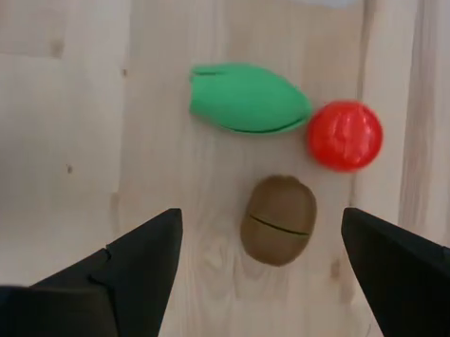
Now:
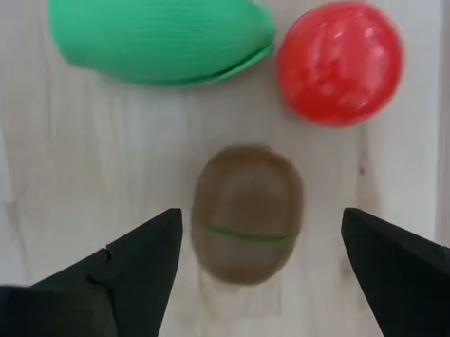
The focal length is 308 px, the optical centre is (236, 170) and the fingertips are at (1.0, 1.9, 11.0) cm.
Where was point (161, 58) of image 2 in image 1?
[247, 118]
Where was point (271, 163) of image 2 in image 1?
[299, 187]
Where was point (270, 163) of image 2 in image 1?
[299, 187]
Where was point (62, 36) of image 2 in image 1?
[196, 98]
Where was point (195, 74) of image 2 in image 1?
[261, 128]
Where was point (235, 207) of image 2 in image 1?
[275, 209]
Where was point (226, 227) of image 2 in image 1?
[267, 220]
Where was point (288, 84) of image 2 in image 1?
[314, 142]
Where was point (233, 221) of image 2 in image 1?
[272, 217]
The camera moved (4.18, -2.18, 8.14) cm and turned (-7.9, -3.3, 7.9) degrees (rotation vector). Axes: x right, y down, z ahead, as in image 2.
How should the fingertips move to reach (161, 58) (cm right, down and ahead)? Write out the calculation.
Same point in image 1: (247, 118)
Lens distortion: small
Corrected for the turn = (247, 118) rotated by (7.9, 3.3, -7.9) degrees = (255, 71)
Disparity in x = 255 − 161 = 94 px
Pixels from centre = 255 − 236 = 19 px
Depth = (focal length × move right − pixels from centre × move ahead) / disparity = (308 × 4.18 − 19 × 8.14) / 94 = (1287.44 − 154.66) / 94 = 1132.78 / 94 = 12.1 cm
Right of the camera = (x − centre x) × depth / focal length = (161 − 236) × 12.1 / 308 = -2.9 cm
Down from the camera = (y − centre y) × depth / focal length = (58 − 170) × 12.1 / 308 = -4.4 cm
Offset = (right, down, depth) − fingertips = (-2.9, -4.4, 12.1) − (1.0, 1.9, 11.0) = (-3.9, -6.3, 1.1) cm
Is that point where the fingertips would close? no
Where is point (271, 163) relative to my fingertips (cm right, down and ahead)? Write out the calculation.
Same point in image 1: (299, 187)
Lens distortion: small
Corrected for the turn = (299, 187) rotated by (7.9, 3.3, -7.9) degrees = (317, 134)
Disparity in x = 317 − 271 = 46 px
Pixels from centre = 317 − 236 = 81 px
Depth = (focal length × move right − pixels from centre × move ahead) / disparity = (308 × 4.18 − 81 × 8.14) / 46 = (1287.44 − 659.34) / 46 = 628.1 / 46 = 13.7 cm
Right of the camera = (x − centre x) × depth / focal length = (271 − 236) × 13.7 / 308 = 1.6 cm
Down from the camera = (y − centre y) × depth / focal length = (163 − 170) × 13.7 / 308 = -0.3 cm
Offset = (right, down, depth) − fingertips = (1.6, -0.3, 13.7) − (1.0, 1.9, 11.0) = (0.6, -2.2, 2.7) cm
Is that point where the fingertips would close? no
